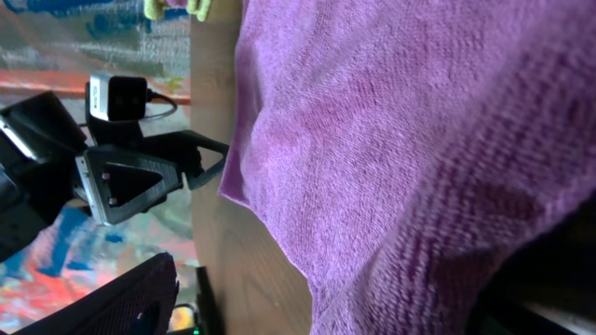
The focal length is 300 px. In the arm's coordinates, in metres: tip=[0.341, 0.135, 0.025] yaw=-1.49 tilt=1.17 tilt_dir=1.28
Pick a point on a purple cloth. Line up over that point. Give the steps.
Purple cloth: at (413, 158)
Spot straight below the gripper: (385, 258)
Offset right in the image ≈ 0.011 m
Offset up in the image ≈ 0.037 m
Image right, in the arm's axes = (cos(yaw), sin(yaw)) = (cos(-1.49), sin(-1.49)) = (0.081, -0.997)
Image up, in the arm's axes = (-sin(yaw), cos(yaw)) = (0.997, 0.081)
Move = offset right × image right + offset up × image up = 0.011 × (0.081, -0.997) + 0.037 × (0.997, 0.081) = (0.038, -0.008) m
New position = tip + move = (0.341, 0.135) + (0.038, -0.008) = (0.379, 0.127) m
Distance to move = √(0.038² + (-0.008)²) = 0.039 m
Already lined up (within 0.02 m)? 0.039 ≥ 0.02, so no
